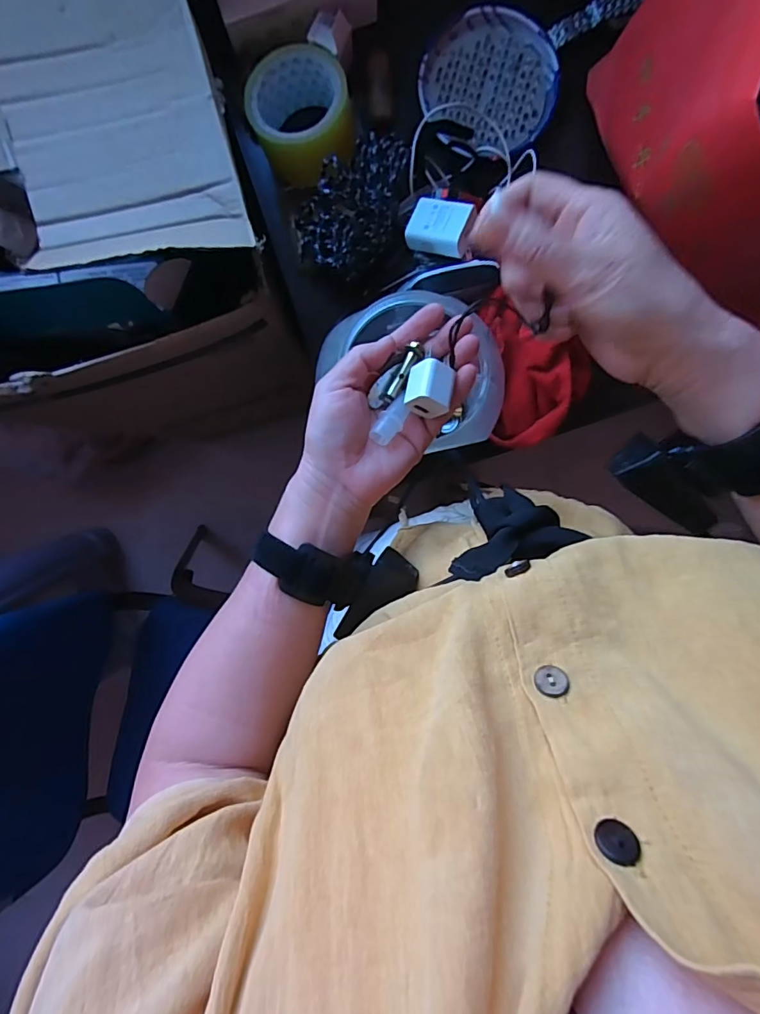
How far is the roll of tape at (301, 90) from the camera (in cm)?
48.7
